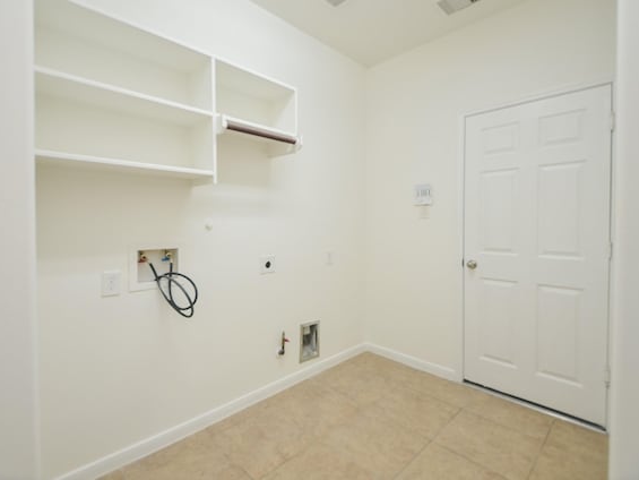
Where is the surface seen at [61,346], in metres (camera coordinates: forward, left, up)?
(1.47, 1.25, -0.52)

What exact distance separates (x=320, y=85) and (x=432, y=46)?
992 mm

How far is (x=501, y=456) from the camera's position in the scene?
1.82m

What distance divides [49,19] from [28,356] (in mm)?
1413

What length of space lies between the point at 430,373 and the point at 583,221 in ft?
5.32

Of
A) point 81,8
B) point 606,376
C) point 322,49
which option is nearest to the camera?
point 81,8

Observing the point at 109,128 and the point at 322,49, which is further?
the point at 322,49

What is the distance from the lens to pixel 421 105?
2819mm

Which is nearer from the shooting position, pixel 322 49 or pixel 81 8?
pixel 81 8

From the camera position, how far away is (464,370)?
265 cm

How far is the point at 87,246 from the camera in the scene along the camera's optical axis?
5.01 feet

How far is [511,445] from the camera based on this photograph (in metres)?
1.92

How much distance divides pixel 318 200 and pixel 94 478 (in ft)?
7.45

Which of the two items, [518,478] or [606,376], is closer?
[518,478]

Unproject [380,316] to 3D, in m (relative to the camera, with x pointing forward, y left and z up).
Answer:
(3.17, -0.60, -0.76)

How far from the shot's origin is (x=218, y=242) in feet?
6.74

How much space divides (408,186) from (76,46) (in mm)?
2499

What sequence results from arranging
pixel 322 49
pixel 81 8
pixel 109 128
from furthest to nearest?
pixel 322 49 → pixel 109 128 → pixel 81 8

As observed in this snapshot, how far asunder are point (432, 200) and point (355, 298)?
3.84ft

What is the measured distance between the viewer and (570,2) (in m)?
2.11

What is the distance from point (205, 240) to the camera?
6.51 feet

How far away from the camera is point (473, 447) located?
1888 millimetres

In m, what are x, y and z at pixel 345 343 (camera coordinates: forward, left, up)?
(3.06, -0.24, -1.00)
